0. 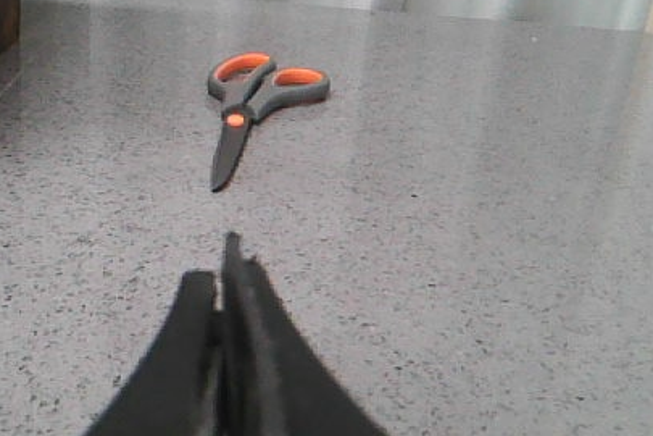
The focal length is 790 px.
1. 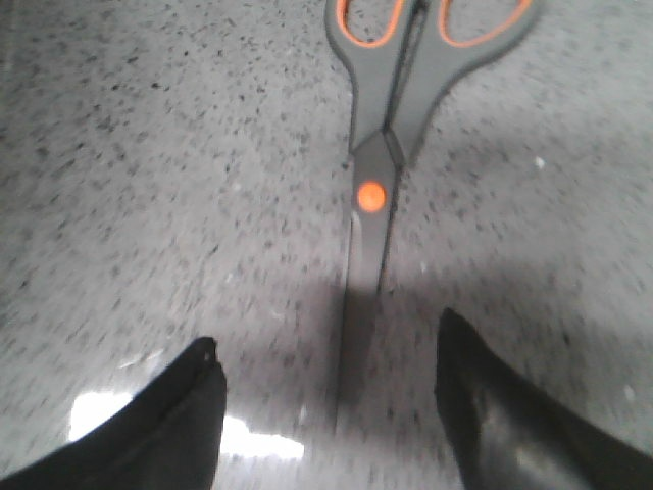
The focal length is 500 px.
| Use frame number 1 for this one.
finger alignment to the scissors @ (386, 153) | Right by 1.9 cm, up by 3.4 cm |
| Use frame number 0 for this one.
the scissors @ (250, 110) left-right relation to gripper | Right |
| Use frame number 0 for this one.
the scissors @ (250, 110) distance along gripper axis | 34.2 cm |
